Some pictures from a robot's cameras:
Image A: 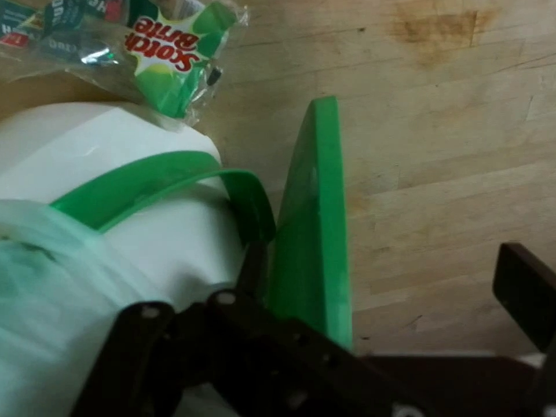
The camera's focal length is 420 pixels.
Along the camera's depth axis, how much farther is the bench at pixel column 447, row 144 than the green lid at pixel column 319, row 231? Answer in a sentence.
The bench at pixel column 447, row 144 is farther by 16.6 centimetres.
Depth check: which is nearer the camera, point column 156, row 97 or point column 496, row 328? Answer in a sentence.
Point column 156, row 97 sits closer.
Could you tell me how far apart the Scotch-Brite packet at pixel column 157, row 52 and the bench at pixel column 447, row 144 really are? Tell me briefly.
Estimated: 22.3 centimetres.
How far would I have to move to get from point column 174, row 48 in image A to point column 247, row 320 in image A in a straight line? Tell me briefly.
Just about 18.7 centimetres.
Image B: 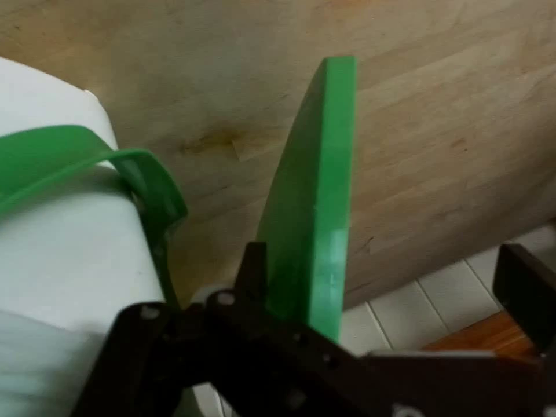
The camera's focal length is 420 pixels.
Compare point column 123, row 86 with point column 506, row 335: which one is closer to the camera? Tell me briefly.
Going with point column 123, row 86.
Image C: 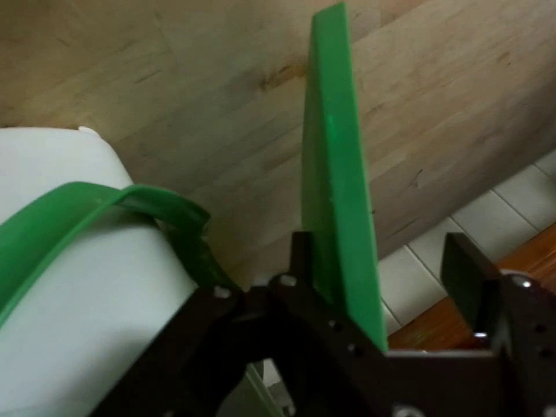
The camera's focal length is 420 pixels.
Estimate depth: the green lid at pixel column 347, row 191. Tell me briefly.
About 12.4 centimetres.
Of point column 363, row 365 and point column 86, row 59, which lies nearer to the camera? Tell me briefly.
Looks like point column 363, row 365.
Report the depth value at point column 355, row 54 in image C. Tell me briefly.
Roughly 29.1 centimetres from the viewpoint.
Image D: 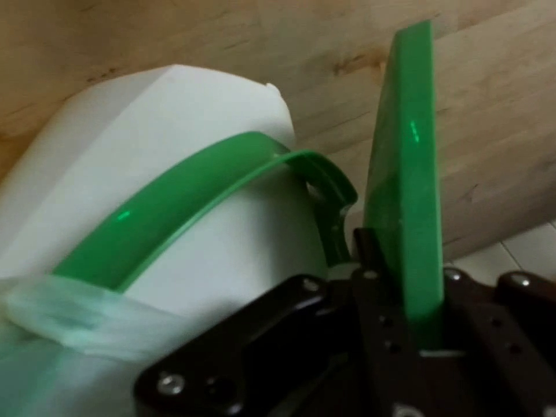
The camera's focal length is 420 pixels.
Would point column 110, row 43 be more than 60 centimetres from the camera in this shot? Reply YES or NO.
NO
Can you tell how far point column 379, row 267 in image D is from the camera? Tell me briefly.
13.3 centimetres, roughly.
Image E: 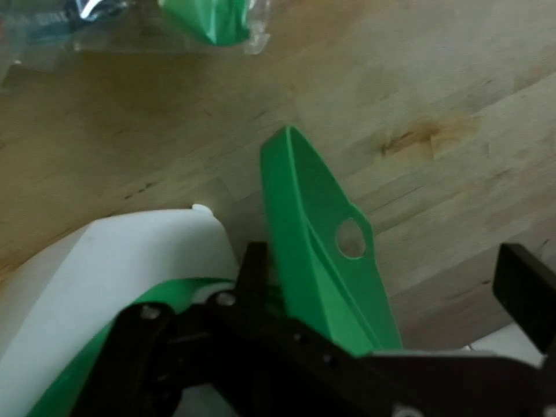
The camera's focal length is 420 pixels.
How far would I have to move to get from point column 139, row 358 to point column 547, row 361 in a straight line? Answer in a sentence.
I get 8.4 centimetres.
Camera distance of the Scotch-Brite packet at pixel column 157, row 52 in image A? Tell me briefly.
23.8 centimetres or so.
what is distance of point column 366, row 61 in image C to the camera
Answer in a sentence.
It's roughly 29.9 centimetres from the lens.
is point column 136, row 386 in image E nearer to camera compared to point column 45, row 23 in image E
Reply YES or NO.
YES
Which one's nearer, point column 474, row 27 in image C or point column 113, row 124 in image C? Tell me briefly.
Closer: point column 113, row 124 in image C
